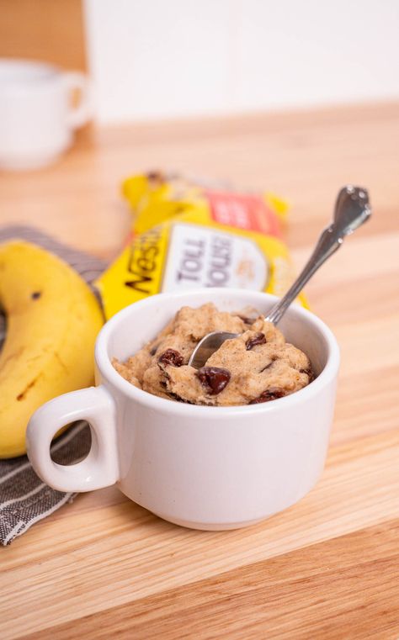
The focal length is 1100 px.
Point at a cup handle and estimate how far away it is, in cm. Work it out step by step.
Position in the image: (99, 447)
Edge pixels: (70, 490), (82, 388)
Apparent size = sqrt((82 - 70)**2 + (490 - 388)**2) = 103 px
Real size ~ 3.8 cm
Depth = focal length * real size / apparent size = 1100 * 3.8 / 103 = 40.6 cm
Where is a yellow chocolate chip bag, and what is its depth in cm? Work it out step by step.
Position in the image: (195, 241)
Edge pixels: (123, 250), (281, 235)
Apparent size = sqrt((281 - 123)**2 + (250 - 235)**2) = 159 px
Real size ~ 8.2 cm
Depth = focal length * real size / apparent size = 1100 * 8.2 / 159 = 56.7 cm
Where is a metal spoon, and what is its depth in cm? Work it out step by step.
Position in the image: (323, 250)
Edge pixels: (199, 367), (367, 193)
Apparent size = sqrt((367 - 199)**2 + (367 - 193)**2) = 242 px
Real size ~ 11.1 cm
Depth = focal length * real size / apparent size = 1100 * 11.1 / 242 = 50.5 cm
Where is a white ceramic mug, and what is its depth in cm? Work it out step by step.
Position in the image: (188, 435)
Edge pixels: (27, 437), (330, 420)
Apparent size = sqrt((330 - 27)**2 + (437 - 420)**2) = 303 px
Real size ~ 11.3 cm
Depth = focal length * real size / apparent size = 1100 * 11.3 / 303 = 41.0 cm
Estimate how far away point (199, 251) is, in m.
0.56
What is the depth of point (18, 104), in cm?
81.5
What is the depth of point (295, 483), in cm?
41.8
